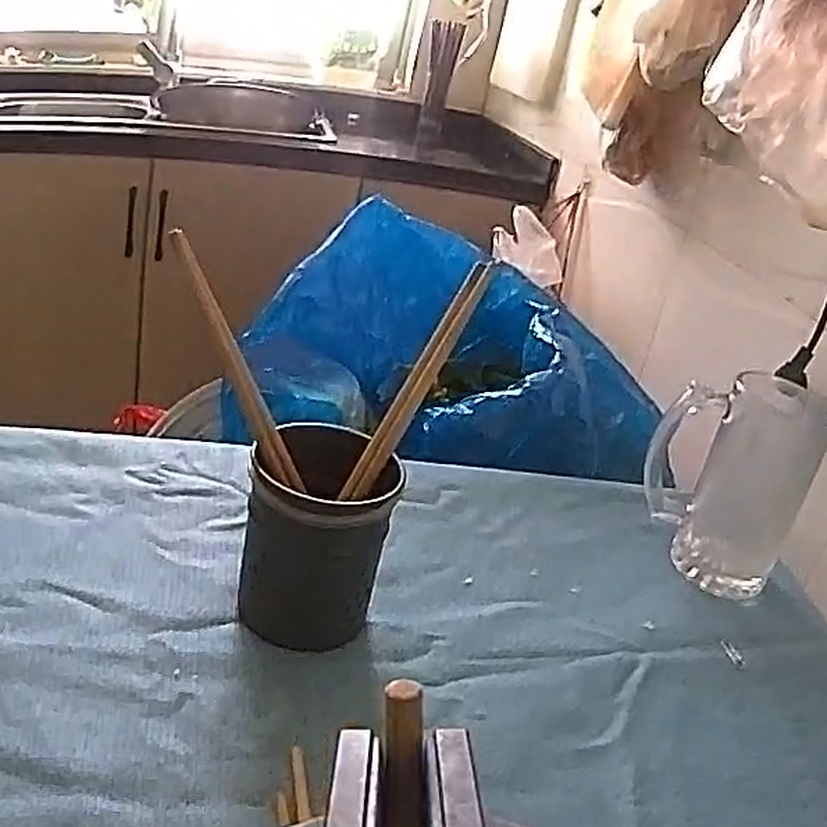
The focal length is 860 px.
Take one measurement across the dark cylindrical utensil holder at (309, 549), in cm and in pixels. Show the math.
Actual size ~ 12.5 cm
Opposite edges: (309, 651), (332, 426)
Size in pixels = sqrt((332 - 309)**2 + (651 - 426)**2) = 226 px
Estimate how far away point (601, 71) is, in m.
1.029
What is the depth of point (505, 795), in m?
0.410
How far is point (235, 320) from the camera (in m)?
1.503
